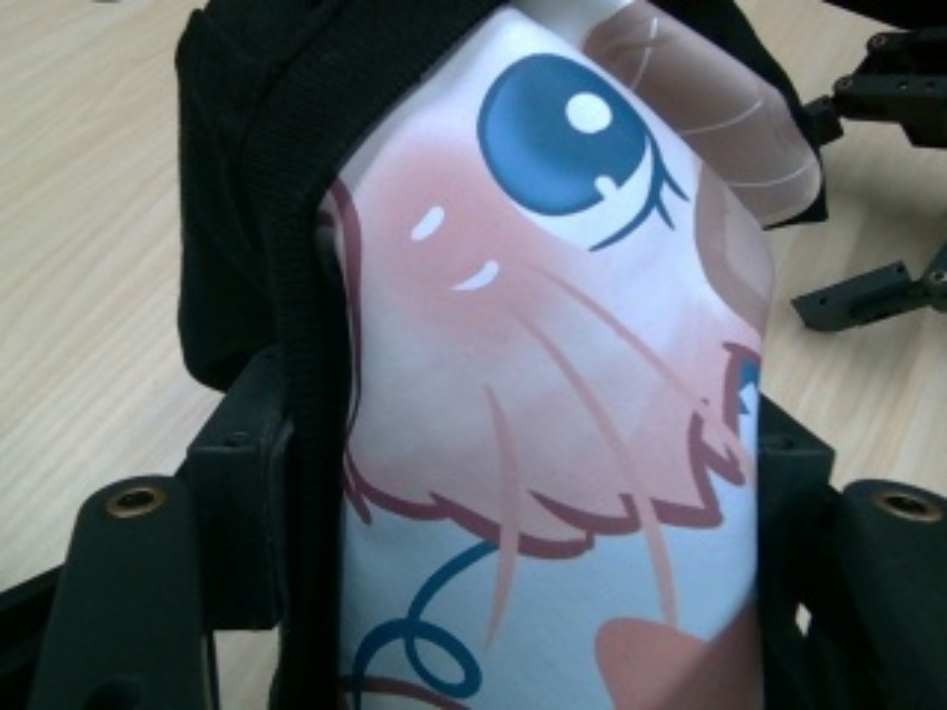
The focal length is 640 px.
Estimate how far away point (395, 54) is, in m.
0.064
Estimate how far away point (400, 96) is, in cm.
6.3
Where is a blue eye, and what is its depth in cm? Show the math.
Pixel: (572, 155)
Edge pixels: (499, 77), (641, 219)
Size in the image = √((641 - 499)² + (219 - 77)²) = 201 px
Physical size ≈ 2.0 cm
Depth = focal length · physical size / size in the image = 640 · 2.0 / 201 = 6.4 cm
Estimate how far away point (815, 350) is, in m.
0.270
